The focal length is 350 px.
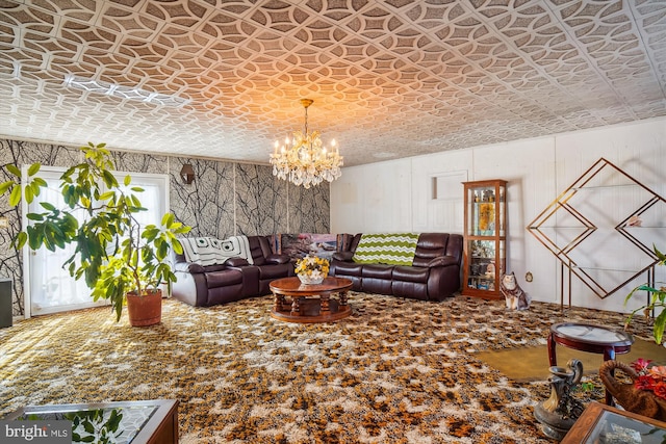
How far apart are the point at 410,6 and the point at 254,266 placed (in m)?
4.57

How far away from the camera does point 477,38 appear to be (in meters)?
2.21

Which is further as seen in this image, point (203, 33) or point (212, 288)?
point (212, 288)

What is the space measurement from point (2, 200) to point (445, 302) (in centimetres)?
609

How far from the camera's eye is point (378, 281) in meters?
5.57

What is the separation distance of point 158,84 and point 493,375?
3.54 m

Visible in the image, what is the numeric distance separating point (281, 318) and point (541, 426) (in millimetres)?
2854

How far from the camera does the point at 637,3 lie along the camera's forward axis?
185 centimetres

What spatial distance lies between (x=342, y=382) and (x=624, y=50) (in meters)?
3.08

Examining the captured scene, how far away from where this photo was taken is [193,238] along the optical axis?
5.64 m

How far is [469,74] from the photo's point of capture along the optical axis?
2.76 meters

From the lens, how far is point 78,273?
302cm

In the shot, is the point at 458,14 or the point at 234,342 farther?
the point at 234,342

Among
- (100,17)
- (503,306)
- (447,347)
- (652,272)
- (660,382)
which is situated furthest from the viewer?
(503,306)

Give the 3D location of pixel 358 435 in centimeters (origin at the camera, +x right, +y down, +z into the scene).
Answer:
(14, 119, 193)

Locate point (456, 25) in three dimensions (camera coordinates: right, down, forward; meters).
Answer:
(0.73, -1.17, 2.05)

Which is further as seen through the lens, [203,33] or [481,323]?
[481,323]

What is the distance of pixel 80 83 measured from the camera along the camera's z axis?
9.21ft

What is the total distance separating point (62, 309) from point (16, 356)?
6.21 feet

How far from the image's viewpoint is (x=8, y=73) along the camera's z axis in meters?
2.56

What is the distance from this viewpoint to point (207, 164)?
244 inches

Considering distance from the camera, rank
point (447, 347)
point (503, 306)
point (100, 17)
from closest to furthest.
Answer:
point (100, 17)
point (447, 347)
point (503, 306)

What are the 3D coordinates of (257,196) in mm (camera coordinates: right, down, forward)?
(-1497, -516, 6855)
